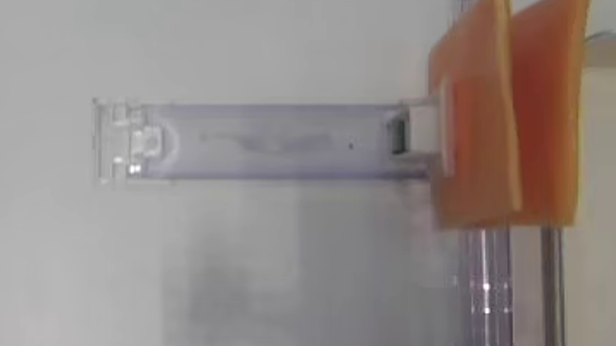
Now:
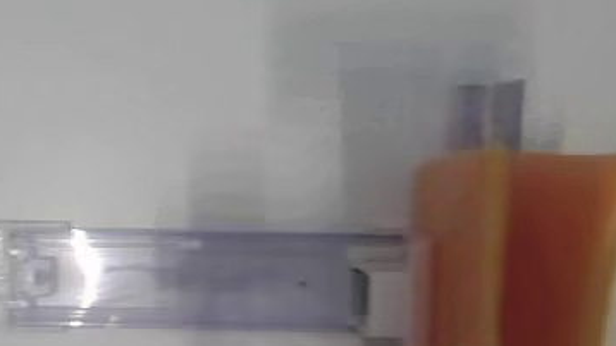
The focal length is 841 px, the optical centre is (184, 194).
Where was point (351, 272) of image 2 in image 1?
[389, 127]
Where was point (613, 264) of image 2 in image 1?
[584, 40]
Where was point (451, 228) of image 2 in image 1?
[472, 50]
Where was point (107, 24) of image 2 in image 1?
out of view
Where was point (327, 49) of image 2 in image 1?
out of view
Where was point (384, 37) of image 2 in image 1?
out of view
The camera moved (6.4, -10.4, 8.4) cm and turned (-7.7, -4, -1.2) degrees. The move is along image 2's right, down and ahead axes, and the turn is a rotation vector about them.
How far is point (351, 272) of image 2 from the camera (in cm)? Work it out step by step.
Match in image 1: (389, 127)
Lens distortion: small
With the camera's turn undone = (389, 127) rotated by (7.7, 4, 1.2) degrees = (460, 14)
Parallax in y = 14 − 272 = -258 px
Pixels from centre = 14 − 194 = -180 px
Depth = (focal length × move down − pixels from centre × move ahead) / parallax = (841 × (-10.4) − (-180) × 8.4) / (-258) = (-8746.4 − (-1512)) / (-258) = -7234.4 / (-258) = 28.0 cm
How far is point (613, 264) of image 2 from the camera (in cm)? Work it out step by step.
Match in image 1: (584, 40)
Lens distortion: small
With the camera's turn undone = (584, 40) rotated by (7.7, 4, 1.2) degrees = (679, -79)
Parallax in y = -79 − 264 = -343 px
Pixels from centre = -79 − 194 = -273 px
Depth = (focal length × move down − pixels from centre × move ahead) / parallax = (841 × (-10.4) − (-273) × 8.4) / (-343) = (-8746.4 − (-2293.2)) / (-343) = -6453.2 / (-343) = 18.8 cm
